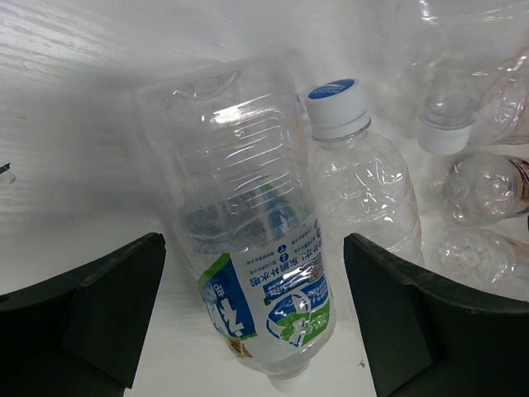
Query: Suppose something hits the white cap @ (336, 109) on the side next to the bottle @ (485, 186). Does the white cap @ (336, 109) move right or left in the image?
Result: left
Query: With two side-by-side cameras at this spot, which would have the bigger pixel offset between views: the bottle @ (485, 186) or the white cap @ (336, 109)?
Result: the white cap
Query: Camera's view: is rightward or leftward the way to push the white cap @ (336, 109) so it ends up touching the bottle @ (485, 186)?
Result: rightward
